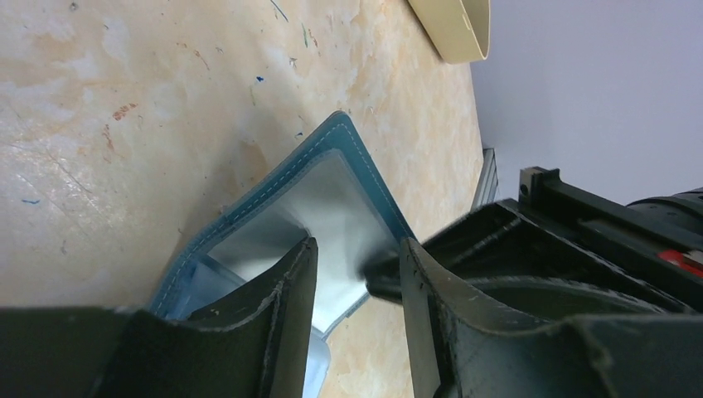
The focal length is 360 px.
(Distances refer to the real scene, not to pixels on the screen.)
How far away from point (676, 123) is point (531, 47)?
0.782 ft

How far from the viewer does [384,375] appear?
0.872 feet

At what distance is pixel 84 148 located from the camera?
99 mm

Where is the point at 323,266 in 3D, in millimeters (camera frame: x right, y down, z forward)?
(-16, 31, 166)

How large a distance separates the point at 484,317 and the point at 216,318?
0.168ft

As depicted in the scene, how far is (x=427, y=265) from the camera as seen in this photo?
10.8 cm

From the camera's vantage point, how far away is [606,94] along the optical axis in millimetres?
532

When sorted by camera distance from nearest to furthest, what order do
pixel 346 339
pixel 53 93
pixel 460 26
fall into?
pixel 53 93 < pixel 346 339 < pixel 460 26

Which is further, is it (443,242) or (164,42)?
(443,242)

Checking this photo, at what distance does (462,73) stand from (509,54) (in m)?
0.142

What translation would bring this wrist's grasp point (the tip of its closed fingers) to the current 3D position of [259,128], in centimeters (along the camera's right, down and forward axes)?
(-4.3, -5.0, 0.7)

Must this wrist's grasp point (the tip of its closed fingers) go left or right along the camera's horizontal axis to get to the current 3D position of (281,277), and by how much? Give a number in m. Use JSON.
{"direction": "left", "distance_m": 0.021}

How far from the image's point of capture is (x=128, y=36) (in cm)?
10.9

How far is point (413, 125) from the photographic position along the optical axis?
12.49 inches

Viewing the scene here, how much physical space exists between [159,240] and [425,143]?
10.60 inches

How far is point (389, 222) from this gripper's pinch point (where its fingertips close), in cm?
2.5

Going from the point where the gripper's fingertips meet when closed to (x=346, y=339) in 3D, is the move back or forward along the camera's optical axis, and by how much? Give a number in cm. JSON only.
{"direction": "forward", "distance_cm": 7.1}

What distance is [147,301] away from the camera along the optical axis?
0.114 m

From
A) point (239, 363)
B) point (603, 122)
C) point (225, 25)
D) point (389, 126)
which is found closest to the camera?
point (239, 363)

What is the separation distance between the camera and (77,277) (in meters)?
0.098

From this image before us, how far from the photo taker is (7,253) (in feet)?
0.280

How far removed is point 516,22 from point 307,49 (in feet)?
1.504

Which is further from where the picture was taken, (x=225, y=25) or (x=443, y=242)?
(x=443, y=242)

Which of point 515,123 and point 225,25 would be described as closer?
point 225,25

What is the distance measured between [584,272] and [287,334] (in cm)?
11.6

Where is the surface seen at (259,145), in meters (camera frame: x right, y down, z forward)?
(-0.043, -0.024, 0.157)

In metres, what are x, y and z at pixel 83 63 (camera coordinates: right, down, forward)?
(-0.076, -0.038, 0.099)
